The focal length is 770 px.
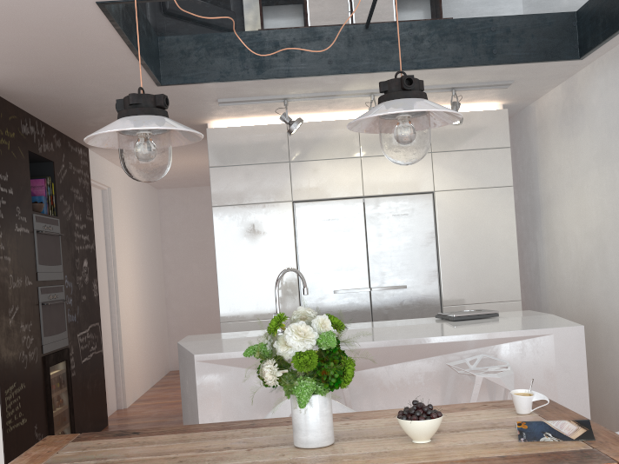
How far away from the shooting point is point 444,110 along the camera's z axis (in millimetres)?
2349

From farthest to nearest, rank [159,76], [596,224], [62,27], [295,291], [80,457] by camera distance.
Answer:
[295,291]
[596,224]
[159,76]
[62,27]
[80,457]

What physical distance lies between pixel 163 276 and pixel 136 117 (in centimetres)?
843

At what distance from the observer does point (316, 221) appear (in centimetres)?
610

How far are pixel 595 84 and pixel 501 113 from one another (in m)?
1.16

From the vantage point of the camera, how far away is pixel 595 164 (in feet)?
16.8

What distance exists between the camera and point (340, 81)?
5.13m

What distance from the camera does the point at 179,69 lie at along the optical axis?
16.1 feet

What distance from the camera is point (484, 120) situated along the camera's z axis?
6.17 metres

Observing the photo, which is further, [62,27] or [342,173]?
[342,173]

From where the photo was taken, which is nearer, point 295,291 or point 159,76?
point 159,76

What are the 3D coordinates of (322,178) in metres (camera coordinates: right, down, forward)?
(0.10, -0.42, 6.11)

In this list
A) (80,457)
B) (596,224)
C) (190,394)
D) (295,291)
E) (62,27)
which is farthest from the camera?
(295,291)

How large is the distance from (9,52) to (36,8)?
0.70m

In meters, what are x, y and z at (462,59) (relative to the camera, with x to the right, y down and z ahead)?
(0.97, -1.09, 4.94)

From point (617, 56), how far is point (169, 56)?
276 cm

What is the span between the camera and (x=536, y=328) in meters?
4.18

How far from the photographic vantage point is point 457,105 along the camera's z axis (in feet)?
17.9

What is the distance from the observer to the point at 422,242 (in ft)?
20.1

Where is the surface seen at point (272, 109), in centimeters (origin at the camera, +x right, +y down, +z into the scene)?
(-28, -93, 587)

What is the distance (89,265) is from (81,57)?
2.88 metres

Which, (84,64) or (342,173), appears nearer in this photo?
(84,64)

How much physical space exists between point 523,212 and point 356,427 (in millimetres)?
4539
